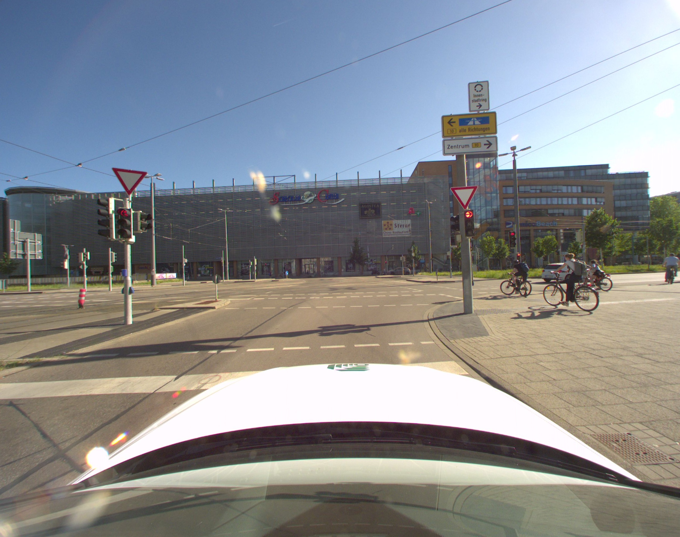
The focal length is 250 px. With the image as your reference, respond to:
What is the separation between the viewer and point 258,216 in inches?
2538

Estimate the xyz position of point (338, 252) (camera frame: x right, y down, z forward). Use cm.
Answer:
(-169, -366, 6286)

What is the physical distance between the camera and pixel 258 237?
63.9m

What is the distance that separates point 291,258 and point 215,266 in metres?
19.9

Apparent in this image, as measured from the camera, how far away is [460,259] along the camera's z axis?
179 ft

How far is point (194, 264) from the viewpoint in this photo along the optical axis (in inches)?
2573

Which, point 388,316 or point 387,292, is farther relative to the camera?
point 387,292

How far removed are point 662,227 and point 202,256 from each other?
81157 mm

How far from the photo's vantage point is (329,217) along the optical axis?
6304cm

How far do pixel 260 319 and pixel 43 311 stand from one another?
10161 mm

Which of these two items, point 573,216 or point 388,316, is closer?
point 388,316

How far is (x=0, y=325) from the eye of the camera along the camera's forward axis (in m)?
7.29

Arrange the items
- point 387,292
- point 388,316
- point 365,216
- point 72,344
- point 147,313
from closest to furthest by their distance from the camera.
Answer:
point 72,344 < point 388,316 < point 147,313 < point 387,292 < point 365,216

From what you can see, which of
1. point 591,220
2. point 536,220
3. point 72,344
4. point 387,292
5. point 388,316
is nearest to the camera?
point 72,344

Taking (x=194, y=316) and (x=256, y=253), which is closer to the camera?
(x=194, y=316)

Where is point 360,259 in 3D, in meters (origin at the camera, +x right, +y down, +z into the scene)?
(3.38, -1.46, 54.51)

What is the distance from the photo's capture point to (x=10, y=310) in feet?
35.7

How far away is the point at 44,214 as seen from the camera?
6720cm

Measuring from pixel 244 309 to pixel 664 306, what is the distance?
43.3 feet

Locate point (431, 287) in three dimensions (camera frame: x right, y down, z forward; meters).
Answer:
(5.96, 1.39, 17.53)

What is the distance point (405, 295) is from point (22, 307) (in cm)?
1851

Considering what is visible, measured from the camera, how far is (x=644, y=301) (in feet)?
26.8

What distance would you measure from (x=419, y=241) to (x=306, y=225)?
91.5ft
